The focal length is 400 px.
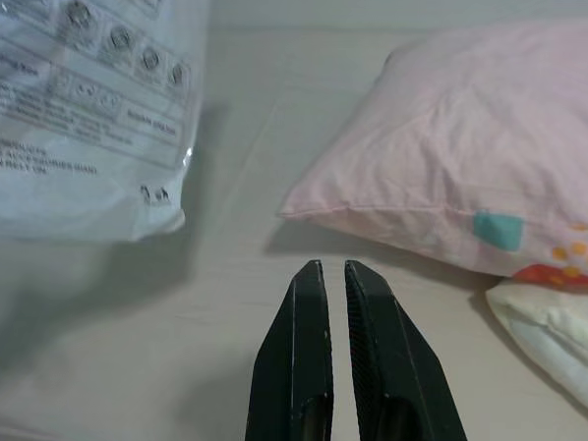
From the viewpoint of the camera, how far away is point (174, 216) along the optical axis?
0.930 feet

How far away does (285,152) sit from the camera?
1.971ft

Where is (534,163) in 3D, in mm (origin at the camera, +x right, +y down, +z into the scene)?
(177, -42, 289)

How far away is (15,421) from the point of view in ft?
1.341

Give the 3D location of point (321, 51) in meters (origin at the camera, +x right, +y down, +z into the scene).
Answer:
(0.056, -0.350, 0.821)

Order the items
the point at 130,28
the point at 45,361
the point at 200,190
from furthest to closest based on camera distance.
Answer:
the point at 200,190 > the point at 45,361 > the point at 130,28

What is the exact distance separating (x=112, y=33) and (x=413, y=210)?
24.6 centimetres

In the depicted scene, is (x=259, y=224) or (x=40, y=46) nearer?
(x=40, y=46)

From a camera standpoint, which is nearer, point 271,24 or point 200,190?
point 200,190

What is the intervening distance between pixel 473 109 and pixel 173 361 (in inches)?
14.63

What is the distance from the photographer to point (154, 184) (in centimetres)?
27.7

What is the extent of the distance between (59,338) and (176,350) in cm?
15.0

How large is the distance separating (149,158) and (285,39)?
27.37 inches

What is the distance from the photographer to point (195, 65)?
306 mm

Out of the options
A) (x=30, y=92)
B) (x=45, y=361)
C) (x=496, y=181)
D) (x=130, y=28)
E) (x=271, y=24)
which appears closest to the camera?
(x=30, y=92)

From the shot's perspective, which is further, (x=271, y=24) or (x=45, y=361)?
(x=271, y=24)

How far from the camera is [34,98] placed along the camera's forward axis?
0.674 ft

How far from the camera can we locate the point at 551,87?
1.055 feet

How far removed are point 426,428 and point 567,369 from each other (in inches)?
12.40

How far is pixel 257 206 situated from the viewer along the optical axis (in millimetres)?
533

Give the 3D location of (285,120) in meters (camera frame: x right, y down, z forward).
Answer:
(-0.014, -0.167, 0.664)

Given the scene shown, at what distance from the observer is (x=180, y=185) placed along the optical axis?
295 mm

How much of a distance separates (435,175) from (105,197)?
0.783 ft
